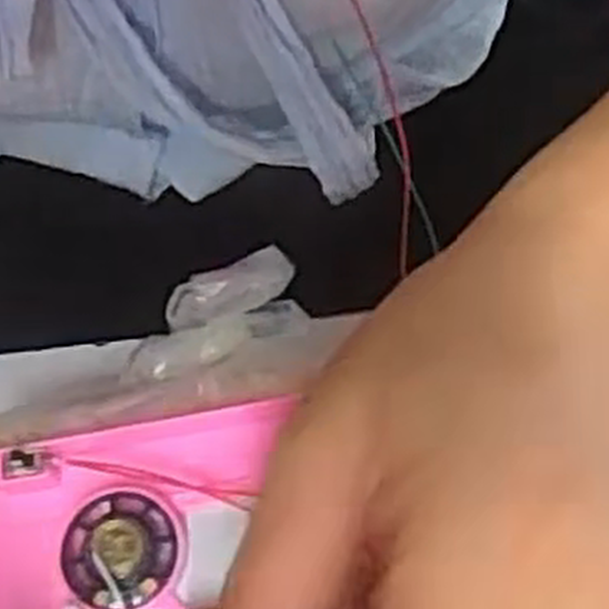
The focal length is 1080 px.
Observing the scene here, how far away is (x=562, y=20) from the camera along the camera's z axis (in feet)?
1.65

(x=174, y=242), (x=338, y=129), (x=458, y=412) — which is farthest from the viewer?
(x=174, y=242)

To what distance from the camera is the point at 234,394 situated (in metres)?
0.29

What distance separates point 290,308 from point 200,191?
0.07m

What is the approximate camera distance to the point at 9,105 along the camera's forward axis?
0.31 meters

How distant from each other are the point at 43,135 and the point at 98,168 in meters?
0.02

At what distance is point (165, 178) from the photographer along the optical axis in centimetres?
37.5

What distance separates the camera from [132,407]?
28.9 cm

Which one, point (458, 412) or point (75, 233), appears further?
point (75, 233)

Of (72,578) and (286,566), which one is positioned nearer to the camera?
(286,566)

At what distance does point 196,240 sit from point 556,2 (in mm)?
201

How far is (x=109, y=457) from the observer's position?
0.28m

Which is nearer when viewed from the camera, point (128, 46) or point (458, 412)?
point (458, 412)

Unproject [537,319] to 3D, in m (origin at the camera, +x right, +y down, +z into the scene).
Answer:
(0.042, 0.003, 0.193)

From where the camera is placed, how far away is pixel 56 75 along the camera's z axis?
0.29 m

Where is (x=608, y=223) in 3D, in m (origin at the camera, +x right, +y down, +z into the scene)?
(0.060, -0.016, 0.212)

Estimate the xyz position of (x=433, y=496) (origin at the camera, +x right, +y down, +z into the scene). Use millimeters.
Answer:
(20, 30, 169)

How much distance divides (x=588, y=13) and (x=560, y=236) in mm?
325

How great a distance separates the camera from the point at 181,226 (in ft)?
1.50

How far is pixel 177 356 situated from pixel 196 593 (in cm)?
6.2

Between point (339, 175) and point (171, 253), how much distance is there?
140 millimetres

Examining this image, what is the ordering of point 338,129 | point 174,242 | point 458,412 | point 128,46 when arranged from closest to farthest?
point 458,412
point 128,46
point 338,129
point 174,242

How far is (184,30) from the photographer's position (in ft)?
0.96
